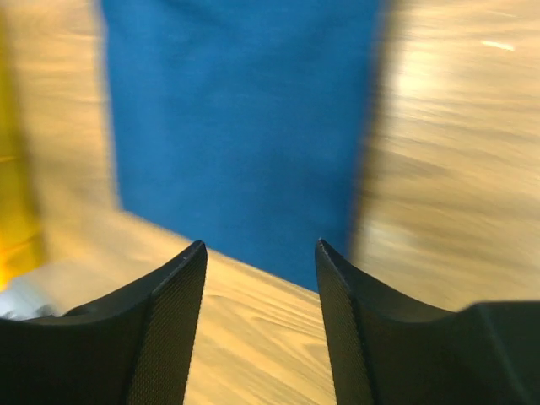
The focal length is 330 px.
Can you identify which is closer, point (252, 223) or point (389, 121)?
point (389, 121)

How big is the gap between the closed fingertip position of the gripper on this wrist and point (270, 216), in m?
0.063

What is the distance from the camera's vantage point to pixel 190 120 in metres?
0.228

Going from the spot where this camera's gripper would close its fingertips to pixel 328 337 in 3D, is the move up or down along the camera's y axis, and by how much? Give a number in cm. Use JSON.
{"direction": "down", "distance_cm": 3.0}

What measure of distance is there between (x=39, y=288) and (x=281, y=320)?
1.579ft

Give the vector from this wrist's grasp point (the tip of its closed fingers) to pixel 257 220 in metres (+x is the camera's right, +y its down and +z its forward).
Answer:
(-0.004, -0.009, 0.069)

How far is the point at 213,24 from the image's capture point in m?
0.199

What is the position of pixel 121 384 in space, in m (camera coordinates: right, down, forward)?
(-0.031, 0.038, 0.068)

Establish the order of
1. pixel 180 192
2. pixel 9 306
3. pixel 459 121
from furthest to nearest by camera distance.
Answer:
1. pixel 9 306
2. pixel 180 192
3. pixel 459 121

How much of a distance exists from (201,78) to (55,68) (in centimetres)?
21.5

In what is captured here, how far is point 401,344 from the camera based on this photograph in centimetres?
5.2

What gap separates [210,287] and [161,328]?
0.184 metres

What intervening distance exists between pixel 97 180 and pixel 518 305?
0.365 metres

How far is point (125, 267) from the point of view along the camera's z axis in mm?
345

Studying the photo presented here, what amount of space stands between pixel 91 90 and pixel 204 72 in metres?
0.154

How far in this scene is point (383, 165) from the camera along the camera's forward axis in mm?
168

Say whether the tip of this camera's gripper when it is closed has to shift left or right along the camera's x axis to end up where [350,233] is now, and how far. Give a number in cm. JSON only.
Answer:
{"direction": "right", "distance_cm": 5.0}

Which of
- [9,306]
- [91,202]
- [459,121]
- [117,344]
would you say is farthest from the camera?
[9,306]

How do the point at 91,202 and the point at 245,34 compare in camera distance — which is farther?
the point at 91,202

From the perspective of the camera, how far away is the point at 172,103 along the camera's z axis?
234mm

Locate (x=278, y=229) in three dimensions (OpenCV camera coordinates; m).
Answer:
(0.004, 0.016, 0.211)

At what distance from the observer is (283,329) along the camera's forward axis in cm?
23.6

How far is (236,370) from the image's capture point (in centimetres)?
27.9

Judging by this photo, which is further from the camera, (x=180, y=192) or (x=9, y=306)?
(x=9, y=306)

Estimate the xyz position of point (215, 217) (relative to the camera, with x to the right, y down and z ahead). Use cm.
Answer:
(-4.1, 0.9, 24.0)

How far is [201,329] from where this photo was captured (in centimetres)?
29.3

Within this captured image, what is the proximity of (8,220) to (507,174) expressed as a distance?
1.776ft
